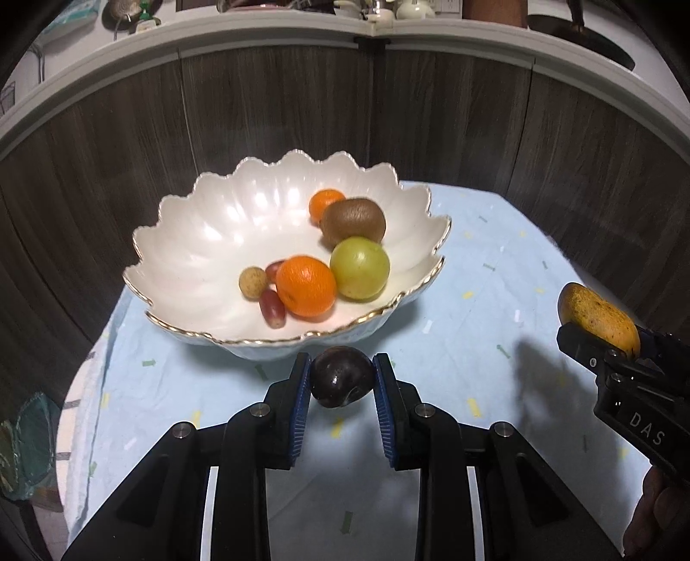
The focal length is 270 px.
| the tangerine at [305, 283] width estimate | 4 centimetres |
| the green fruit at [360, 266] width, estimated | 4 centimetres |
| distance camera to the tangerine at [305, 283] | 18 centimetres |
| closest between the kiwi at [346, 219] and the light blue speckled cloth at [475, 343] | the light blue speckled cloth |
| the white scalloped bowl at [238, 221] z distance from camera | 29 centimetres |
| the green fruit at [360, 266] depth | 19 centimetres |
